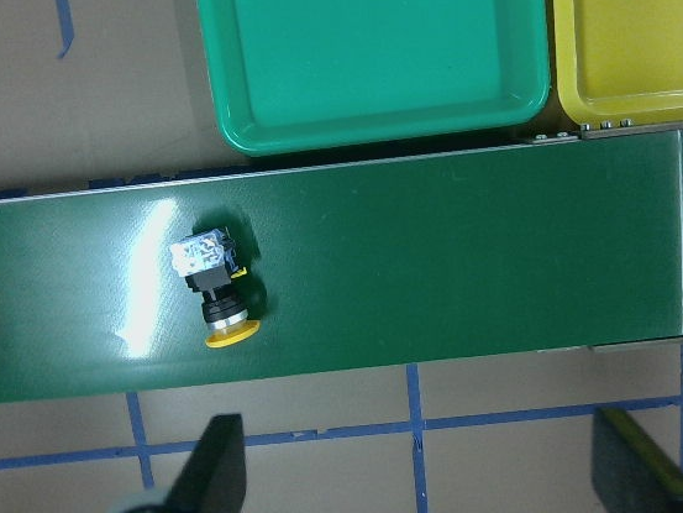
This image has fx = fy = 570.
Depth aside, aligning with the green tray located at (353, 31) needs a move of 2.7 cm left and 16.8 cm up.
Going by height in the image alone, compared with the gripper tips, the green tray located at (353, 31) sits higher.
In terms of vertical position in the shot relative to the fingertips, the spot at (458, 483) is further down.
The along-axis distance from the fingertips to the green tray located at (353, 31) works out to 30.7 cm.
